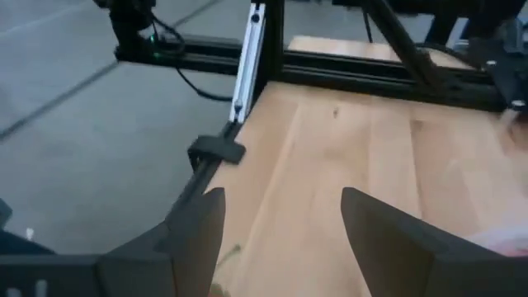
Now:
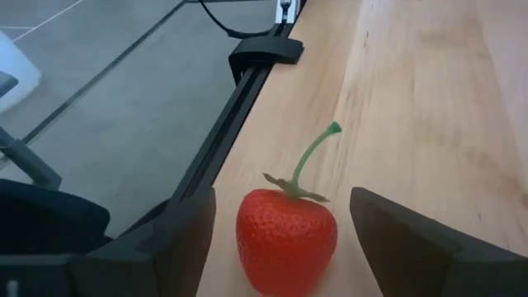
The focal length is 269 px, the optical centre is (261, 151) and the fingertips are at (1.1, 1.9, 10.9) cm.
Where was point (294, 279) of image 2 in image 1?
out of view
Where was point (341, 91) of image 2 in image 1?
[266, 190]
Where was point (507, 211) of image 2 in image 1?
out of view
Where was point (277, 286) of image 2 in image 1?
out of view
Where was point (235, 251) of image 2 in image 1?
out of view
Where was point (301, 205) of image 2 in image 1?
out of view
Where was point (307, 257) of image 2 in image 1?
out of view
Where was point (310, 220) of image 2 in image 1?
out of view
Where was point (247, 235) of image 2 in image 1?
out of view
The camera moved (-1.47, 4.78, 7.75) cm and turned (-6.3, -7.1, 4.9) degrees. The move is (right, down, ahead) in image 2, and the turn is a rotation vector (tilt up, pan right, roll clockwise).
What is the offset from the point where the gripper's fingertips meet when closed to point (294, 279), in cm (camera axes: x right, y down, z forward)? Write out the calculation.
In image 1: out of view, so can't triangulate
Depth by eye ≈ 9.5 cm
Right of the camera = (x - centre x) * depth / focal length = (294 - 261) * 9.5 / 269 = 1.2 cm
Down from the camera = (y - centre y) * depth / focal length = (279 - 151) * 9.5 / 269 = 4.5 cm
From the fingertips = (right, down, depth) - fingertips = (1.2, 4.5, 9.5) - (1.1, 1.9, 10.9) = (0.1, 2.6, -1.4) cm
Would closing now pinch that exact spot? no
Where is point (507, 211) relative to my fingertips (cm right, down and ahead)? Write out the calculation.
In image 1: out of view, so can't triangulate
Depth by eye ≈ 11.1 cm
Right of the camera ≈ 10.3 cm
Down from the camera ≈ 2.5 cm
From the fingertips = (right, down, depth) - fingertips = (10.3, 2.5, 11.1) - (1.1, 1.9, 10.9) = (9.2, 0.6, 0.2) cm
Would closing now pinch that exact spot? no
